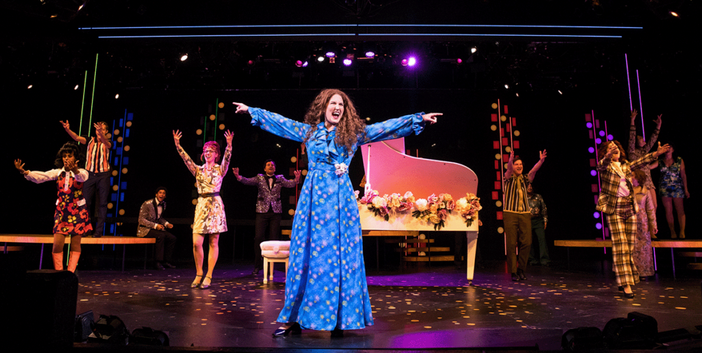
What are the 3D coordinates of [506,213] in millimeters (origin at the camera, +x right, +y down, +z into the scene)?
(2216, 526, 6137)

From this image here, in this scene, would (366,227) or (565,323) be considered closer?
(565,323)

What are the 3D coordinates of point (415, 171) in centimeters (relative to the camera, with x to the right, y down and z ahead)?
(88, -7, 586)

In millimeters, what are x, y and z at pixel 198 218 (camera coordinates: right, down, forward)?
(-1846, 506, 5227)

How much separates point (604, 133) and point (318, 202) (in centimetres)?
941

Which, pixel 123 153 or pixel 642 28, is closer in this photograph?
pixel 642 28

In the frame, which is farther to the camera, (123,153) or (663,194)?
(123,153)

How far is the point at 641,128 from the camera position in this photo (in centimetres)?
740

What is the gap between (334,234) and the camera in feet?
9.25

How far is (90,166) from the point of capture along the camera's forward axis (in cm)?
719

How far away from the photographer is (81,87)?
32.2ft

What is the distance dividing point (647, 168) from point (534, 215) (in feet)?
6.88

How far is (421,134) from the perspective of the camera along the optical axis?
404 inches

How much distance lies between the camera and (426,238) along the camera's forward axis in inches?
388

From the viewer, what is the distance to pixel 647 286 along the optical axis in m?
5.56

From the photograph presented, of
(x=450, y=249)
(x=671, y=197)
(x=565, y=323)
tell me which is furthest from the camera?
(x=450, y=249)

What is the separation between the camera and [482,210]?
9.90 meters

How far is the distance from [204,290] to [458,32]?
198 inches

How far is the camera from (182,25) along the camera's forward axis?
6.45 m

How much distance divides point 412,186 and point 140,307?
3.57m

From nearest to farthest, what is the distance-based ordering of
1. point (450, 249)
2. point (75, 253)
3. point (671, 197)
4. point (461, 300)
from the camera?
point (461, 300) < point (75, 253) < point (671, 197) < point (450, 249)

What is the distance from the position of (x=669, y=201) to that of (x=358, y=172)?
6.17 meters

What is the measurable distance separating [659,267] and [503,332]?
7.09 meters
